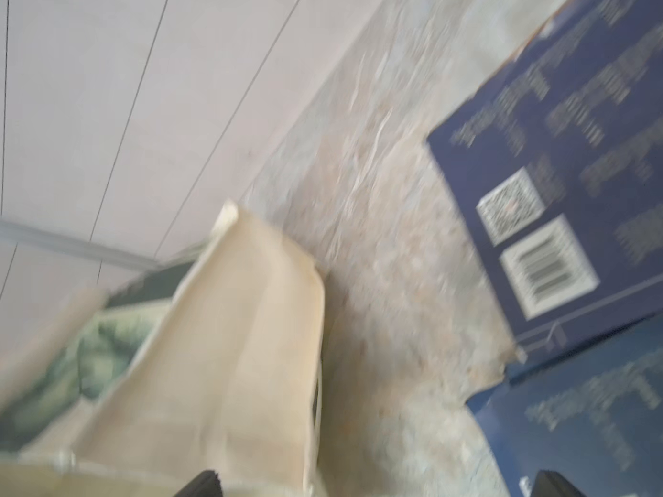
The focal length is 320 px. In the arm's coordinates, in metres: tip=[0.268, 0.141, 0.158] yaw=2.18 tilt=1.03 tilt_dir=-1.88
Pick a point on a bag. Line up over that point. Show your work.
Bag: pixel (238, 343)
Spot straight below the gripper: (520, 446)
Gap right in the picture ≈ -0.159 m
Gap up in the picture ≈ 0.054 m
Picture right, in the arm's axes = (cos(yaw), sin(yaw)) = (cos(2.18), sin(2.18)) = (-0.572, 0.820)
Picture up, in the arm's axes = (-sin(yaw), cos(yaw)) = (-0.820, -0.572)
Move = gap right · picture right + gap up · picture up = -0.159 · (-0.572, 0.820) + 0.054 · (-0.820, -0.572) = (0.047, -0.161) m
Target = tip + move = (0.268, 0.141) + (0.047, -0.161) = (0.315, -0.020) m
Distance to move = √(0.047² + (-0.161)²) = 0.168 m
Lined up already (within 0.02 m)? 0.168 ≥ 0.02, so no
